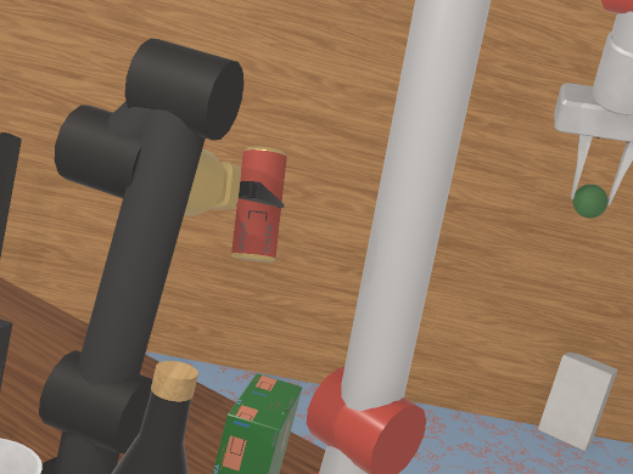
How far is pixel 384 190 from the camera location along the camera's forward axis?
2.534ft

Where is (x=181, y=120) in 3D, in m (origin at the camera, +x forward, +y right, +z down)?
(0.731, -0.114, -0.099)

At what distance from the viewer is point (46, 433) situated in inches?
36.77

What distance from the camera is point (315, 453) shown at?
103.6 centimetres

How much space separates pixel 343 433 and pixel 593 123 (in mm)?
448

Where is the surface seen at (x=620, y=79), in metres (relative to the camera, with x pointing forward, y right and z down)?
(0.903, 0.326, -0.169)

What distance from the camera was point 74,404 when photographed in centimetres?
75.4

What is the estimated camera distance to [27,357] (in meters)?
1.097

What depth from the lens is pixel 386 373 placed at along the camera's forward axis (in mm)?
811

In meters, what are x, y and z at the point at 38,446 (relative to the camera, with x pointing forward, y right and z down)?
(0.904, -0.290, 0.219)

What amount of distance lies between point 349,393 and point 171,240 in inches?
9.09

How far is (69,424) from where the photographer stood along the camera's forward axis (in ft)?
2.493

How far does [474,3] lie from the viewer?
704mm

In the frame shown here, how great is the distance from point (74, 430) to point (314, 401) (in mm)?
231

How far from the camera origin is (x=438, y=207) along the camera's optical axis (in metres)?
0.767
